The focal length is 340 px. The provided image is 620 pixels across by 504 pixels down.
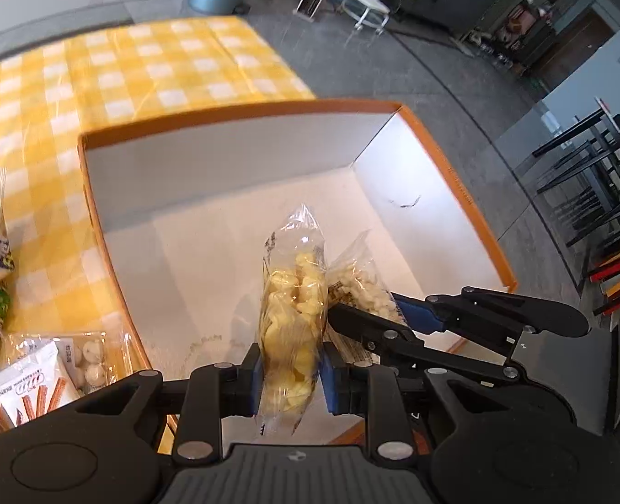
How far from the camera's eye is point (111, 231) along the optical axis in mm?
236

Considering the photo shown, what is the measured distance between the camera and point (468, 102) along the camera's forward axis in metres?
1.810

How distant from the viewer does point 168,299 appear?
0.776ft

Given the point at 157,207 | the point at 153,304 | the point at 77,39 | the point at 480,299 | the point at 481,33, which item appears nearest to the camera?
the point at 480,299

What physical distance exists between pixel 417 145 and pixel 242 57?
0.265 meters

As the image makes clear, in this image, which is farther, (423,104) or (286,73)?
(423,104)

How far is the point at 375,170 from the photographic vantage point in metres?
0.378

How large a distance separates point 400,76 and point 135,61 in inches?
59.65

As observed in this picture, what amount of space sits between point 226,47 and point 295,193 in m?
0.258

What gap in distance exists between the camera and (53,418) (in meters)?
0.053

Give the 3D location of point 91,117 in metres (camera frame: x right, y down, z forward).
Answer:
(-0.216, -0.139, 0.269)

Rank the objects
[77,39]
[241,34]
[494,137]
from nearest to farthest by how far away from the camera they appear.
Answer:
[77,39] → [241,34] → [494,137]

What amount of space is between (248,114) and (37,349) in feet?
0.699

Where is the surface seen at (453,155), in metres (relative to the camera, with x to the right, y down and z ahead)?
(0.636, -0.432, 1.365)

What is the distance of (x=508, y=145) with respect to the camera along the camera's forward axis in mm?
1810

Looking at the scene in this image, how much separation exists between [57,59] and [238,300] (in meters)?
0.375

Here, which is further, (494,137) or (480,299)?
(494,137)

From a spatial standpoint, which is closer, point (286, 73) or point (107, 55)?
point (107, 55)

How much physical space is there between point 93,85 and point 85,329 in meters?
0.268

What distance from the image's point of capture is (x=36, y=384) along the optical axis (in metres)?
0.144

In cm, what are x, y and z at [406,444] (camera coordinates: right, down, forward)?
(2.0, 3.9, 5.9)

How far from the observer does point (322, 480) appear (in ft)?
0.166

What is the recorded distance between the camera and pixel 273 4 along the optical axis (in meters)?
1.395
